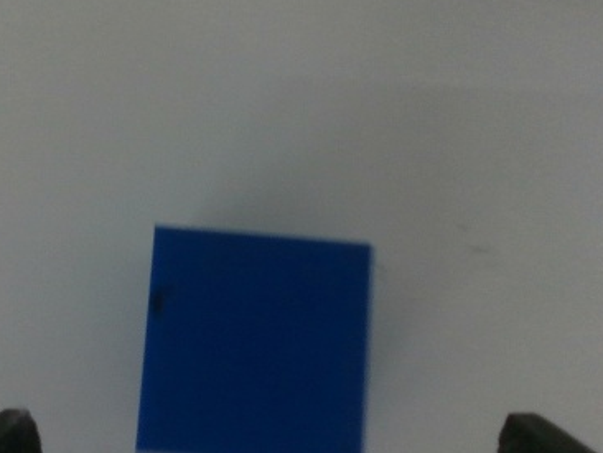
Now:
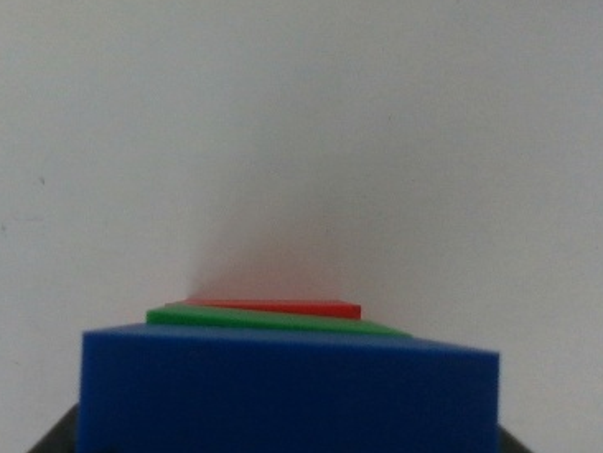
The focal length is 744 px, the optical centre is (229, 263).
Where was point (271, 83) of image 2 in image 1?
out of view
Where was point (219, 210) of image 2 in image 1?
out of view
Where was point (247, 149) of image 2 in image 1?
out of view
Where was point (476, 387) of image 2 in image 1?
on the gripper
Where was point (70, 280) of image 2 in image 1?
out of view
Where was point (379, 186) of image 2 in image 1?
out of view
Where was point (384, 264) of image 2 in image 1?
out of view
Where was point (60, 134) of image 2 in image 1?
out of view
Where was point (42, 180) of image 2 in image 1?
out of view
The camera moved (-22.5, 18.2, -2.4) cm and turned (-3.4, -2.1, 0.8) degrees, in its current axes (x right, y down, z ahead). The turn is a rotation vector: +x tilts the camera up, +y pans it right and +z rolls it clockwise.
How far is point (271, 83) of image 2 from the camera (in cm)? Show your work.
Match in image 1: out of view, so can't triangulate
Depth ≈ 24.6 cm
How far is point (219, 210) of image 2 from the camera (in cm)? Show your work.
Match in image 1: out of view, so can't triangulate
Depth ≈ 24.2 cm
